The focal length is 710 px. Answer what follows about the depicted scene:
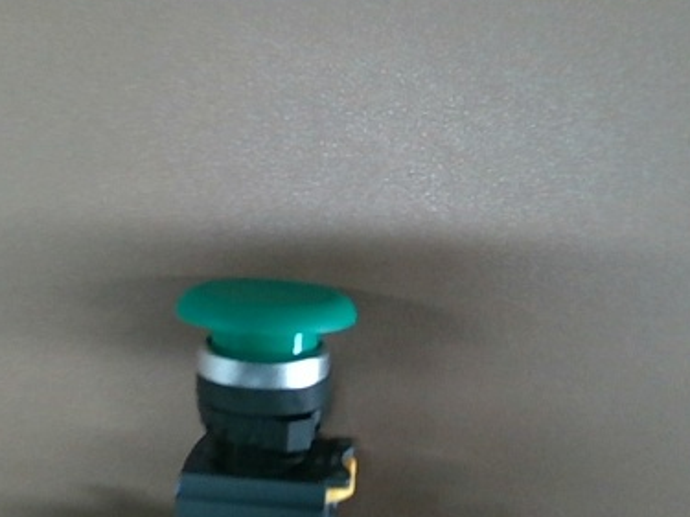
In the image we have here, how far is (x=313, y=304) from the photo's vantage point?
152 millimetres

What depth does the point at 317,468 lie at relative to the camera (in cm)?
15.4

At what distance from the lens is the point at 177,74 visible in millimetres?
171

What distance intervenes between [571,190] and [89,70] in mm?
118

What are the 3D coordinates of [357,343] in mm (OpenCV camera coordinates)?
(3, 21, 173)

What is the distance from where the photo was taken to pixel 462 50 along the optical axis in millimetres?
169

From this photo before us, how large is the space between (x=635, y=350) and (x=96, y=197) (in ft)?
0.443

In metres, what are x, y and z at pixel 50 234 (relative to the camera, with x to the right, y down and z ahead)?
(-0.074, -0.006, 0.175)

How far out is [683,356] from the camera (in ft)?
0.558

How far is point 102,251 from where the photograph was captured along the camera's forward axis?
6.86 inches

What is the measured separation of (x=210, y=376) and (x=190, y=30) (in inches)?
3.25

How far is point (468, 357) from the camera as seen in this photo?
0.565 ft

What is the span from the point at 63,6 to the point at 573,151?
12.6 centimetres

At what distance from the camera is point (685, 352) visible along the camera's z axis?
17.0 cm

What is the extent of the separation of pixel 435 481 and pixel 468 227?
63 millimetres

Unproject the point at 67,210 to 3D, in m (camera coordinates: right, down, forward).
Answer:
(-0.069, -0.012, 0.174)

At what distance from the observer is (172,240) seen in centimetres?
17.3

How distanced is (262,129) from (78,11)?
0.053 m
